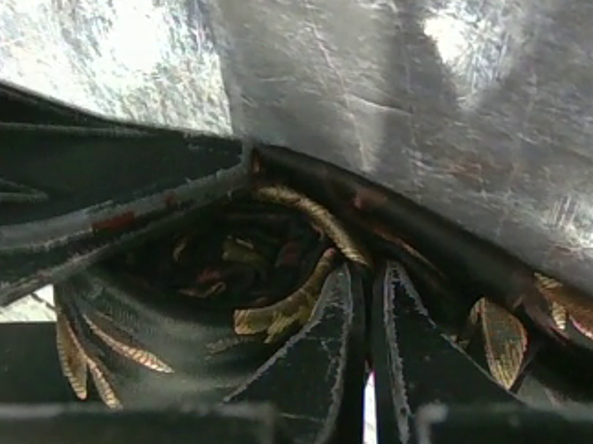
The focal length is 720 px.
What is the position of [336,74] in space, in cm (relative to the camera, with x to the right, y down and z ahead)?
(0.7, -2.5, 11.9)

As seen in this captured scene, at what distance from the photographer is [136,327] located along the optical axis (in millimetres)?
150

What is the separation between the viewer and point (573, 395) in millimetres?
128

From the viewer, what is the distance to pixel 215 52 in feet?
0.44

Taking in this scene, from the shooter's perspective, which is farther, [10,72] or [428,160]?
[10,72]

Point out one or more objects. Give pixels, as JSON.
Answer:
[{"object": "tie", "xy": [281, 307]}]

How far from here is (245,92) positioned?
14.0 cm

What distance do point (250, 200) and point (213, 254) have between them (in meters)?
0.01

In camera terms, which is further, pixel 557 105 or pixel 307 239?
pixel 307 239

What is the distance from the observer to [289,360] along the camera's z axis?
95 mm

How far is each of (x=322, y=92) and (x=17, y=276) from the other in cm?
5.7

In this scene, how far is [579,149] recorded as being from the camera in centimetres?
10.0

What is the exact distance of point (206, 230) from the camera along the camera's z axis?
16.2cm

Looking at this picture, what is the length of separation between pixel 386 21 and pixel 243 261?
0.238 feet

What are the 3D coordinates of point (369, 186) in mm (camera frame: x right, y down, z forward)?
(14, -7, 138)

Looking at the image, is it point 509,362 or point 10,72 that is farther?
point 10,72

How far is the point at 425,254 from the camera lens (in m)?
0.14

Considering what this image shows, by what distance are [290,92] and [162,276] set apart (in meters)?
0.05
